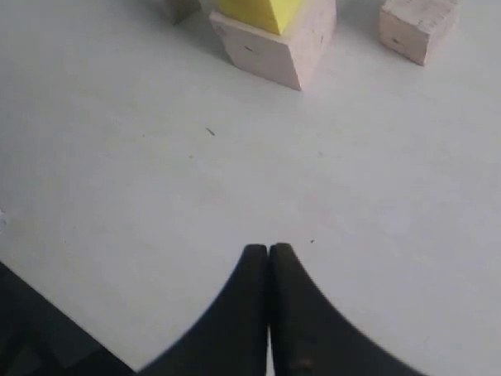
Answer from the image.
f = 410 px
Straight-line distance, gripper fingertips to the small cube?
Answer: Approx. 29.5cm.
